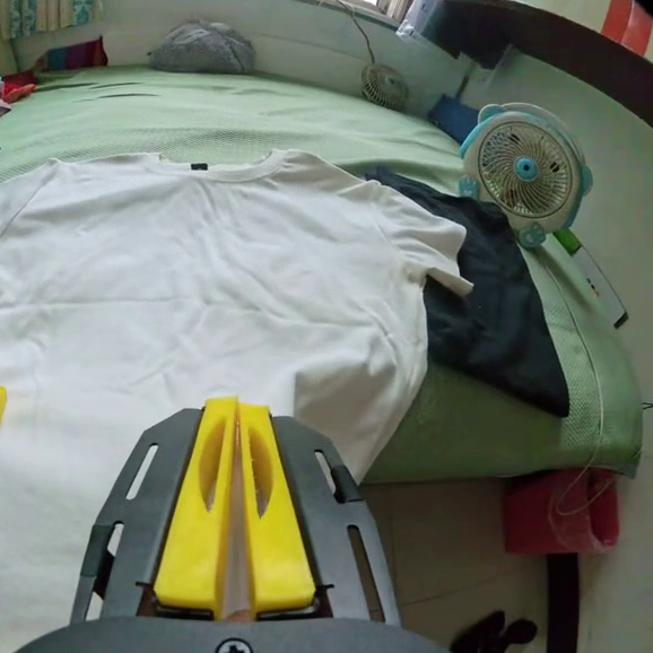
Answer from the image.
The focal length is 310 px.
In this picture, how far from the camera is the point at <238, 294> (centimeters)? 27.5 centimeters
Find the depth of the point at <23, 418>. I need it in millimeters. 145 millimeters
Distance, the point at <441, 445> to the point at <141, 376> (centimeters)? 28.7 centimeters
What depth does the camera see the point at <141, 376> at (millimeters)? 199 millimeters
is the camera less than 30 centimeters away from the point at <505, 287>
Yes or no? No
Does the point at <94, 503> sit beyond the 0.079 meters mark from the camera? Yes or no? Yes
